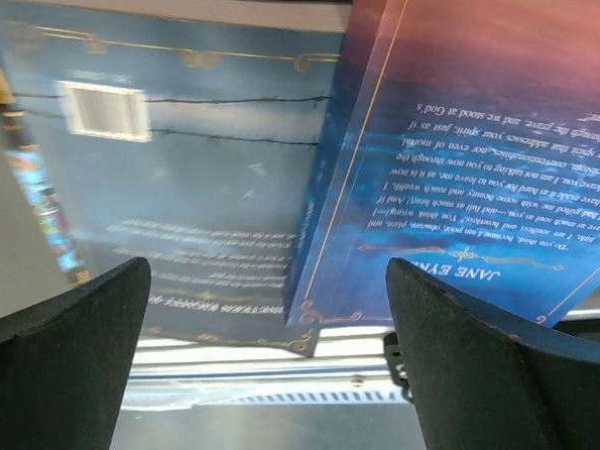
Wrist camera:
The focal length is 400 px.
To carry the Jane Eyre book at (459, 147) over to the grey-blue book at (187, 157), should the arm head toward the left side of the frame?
yes

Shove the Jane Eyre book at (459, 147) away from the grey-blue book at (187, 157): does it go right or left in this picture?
right

